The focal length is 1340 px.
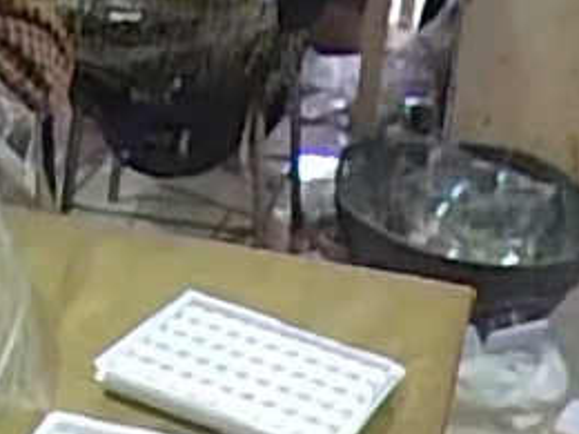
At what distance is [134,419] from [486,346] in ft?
4.313

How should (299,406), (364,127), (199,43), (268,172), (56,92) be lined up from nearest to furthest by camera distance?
(299,406), (56,92), (199,43), (268,172), (364,127)

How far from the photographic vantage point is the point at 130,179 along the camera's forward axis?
7.450 ft

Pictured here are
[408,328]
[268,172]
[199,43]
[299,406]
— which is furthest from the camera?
[268,172]

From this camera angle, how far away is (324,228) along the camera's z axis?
91.31 inches

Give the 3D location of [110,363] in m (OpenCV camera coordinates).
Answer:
(-0.088, 0.072, 0.654)

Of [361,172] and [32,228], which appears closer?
[32,228]

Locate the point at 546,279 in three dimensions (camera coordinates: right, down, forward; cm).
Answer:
(37.2, 9.0, 194.7)

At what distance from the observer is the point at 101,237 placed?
765 millimetres

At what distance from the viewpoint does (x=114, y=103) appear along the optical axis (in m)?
1.956

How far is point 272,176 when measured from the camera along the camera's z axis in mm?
2368

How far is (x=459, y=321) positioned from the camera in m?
0.726

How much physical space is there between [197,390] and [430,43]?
6.585 ft

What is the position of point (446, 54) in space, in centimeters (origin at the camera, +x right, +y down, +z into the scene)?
(30.7, -31.8, 260.6)

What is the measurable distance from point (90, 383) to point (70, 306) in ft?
0.255

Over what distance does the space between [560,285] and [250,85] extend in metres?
0.528

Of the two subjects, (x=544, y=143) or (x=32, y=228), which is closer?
(x=32, y=228)

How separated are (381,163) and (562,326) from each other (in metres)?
0.385

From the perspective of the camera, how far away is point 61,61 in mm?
1013

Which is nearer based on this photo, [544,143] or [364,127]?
[544,143]

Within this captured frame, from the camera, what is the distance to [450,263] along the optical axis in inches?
79.39

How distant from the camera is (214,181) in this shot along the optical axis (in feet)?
7.256

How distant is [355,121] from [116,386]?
2.134 m
